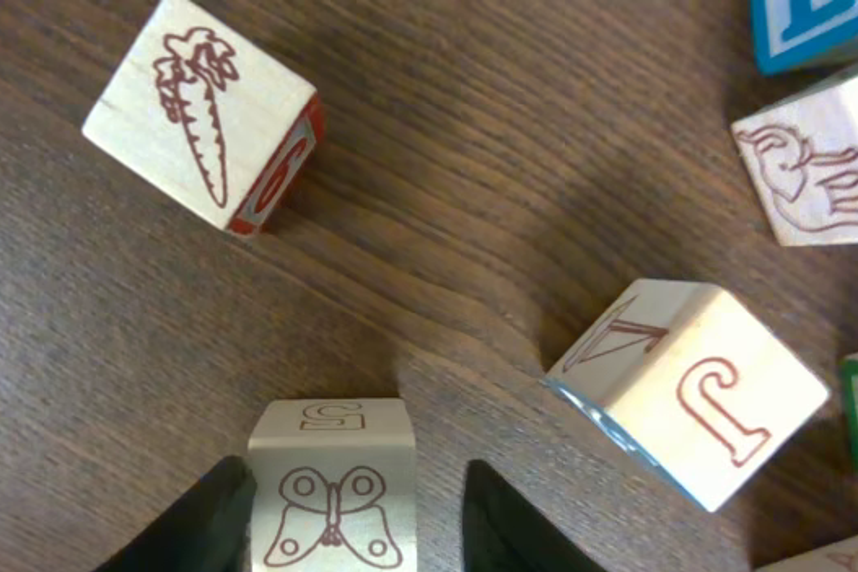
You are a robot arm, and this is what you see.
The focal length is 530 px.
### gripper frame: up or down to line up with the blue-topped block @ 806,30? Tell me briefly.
Go up.

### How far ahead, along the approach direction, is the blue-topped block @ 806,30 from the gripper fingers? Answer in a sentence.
Depth-wise, along the approach, the blue-topped block @ 806,30 lies in front of the fingers by 4.7cm.

